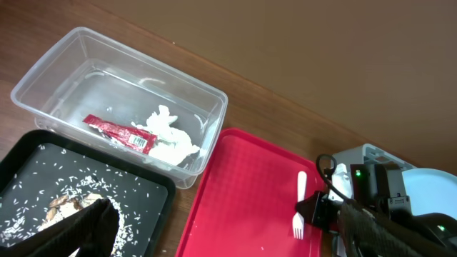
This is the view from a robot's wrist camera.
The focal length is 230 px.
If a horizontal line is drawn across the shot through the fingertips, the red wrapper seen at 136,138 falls above it.
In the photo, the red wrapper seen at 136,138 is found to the left of the gripper.
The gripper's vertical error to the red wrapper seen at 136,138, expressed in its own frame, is 13.9 cm down.
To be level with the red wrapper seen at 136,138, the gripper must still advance 31.9 cm.
